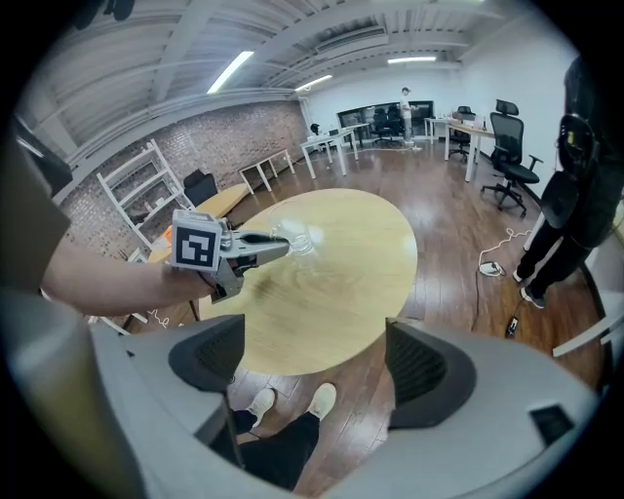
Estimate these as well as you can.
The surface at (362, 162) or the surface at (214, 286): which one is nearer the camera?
surface at (214, 286)
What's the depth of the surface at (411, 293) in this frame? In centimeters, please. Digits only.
82.1
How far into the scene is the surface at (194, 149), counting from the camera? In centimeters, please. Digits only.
227.5
